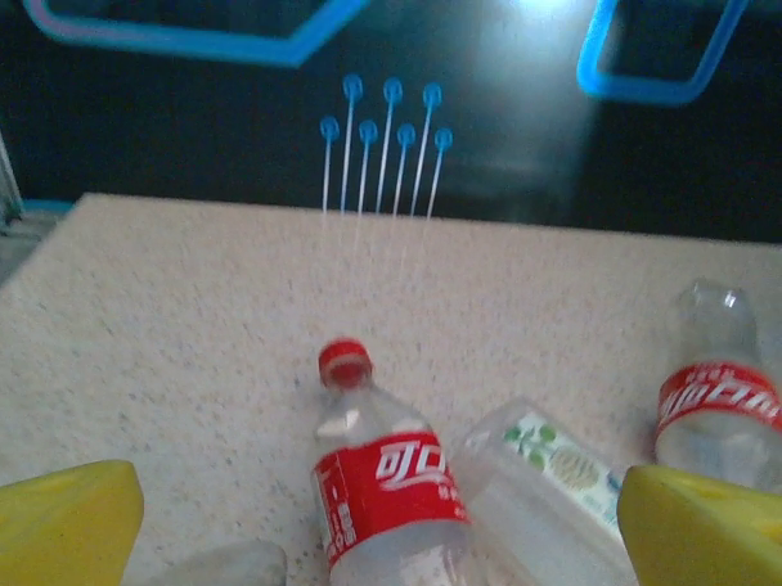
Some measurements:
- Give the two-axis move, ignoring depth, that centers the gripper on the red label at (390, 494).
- right 5 mm and down 87 mm
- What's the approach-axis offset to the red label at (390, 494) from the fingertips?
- 80 mm
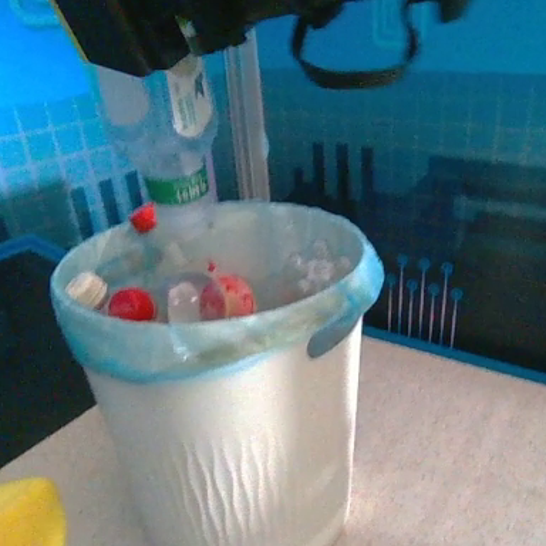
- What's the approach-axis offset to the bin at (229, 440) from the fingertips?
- 248 mm
